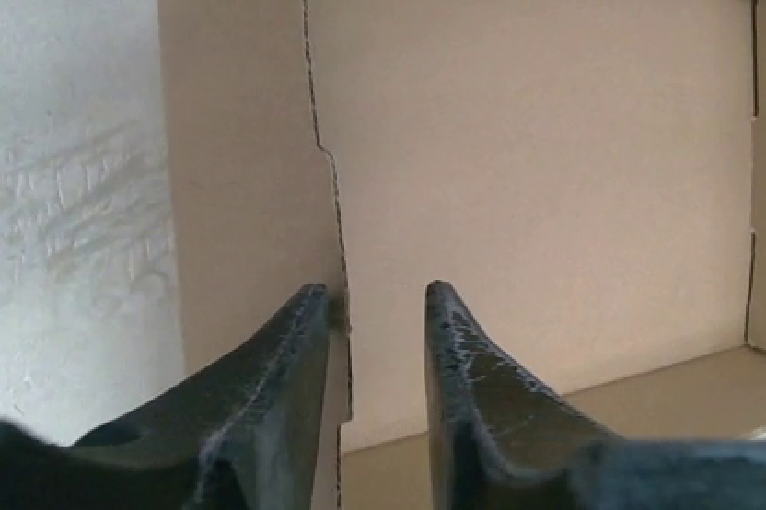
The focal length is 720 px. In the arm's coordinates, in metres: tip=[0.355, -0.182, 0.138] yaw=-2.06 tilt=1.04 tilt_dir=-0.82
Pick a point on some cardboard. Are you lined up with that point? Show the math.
Cardboard: pixel (544, 54)
Where the gripper would land if it went straight down: (223, 289)
Offset right in the picture ≈ 0.125 m
Offset up in the picture ≈ 0.098 m
Picture right, in the arm's axes = (cos(yaw), sin(yaw)) = (cos(-2.06), sin(-2.06)) = (-0.470, -0.883)
Picture up, in the arm's axes = (-sin(yaw), cos(yaw)) = (0.883, -0.470)
Move = offset right × picture right + offset up × picture up = 0.125 × (-0.470, -0.883) + 0.098 × (0.883, -0.470) = (0.028, -0.156) m
Target = tip + move = (0.355, -0.182) + (0.028, -0.156) = (0.383, -0.338) m
Distance to move = √(0.028² + (-0.156)²) = 0.158 m
Lined up (within 0.02 m)? 0.158 ≥ 0.02, so no
